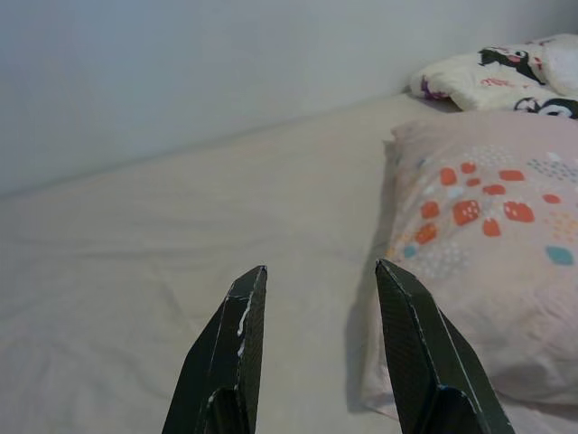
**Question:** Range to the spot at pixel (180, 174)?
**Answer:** ~80.1 centimetres

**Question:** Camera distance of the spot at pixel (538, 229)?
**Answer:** ~43.1 centimetres

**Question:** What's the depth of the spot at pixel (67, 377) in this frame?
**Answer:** ~44.9 centimetres

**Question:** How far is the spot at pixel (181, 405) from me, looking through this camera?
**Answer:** ~6.7 centimetres

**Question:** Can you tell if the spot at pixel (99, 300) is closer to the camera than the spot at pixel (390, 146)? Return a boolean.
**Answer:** True

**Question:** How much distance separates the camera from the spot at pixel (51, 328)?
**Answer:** ~50.5 centimetres

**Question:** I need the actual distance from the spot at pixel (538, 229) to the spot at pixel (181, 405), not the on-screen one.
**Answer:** ~47.9 centimetres

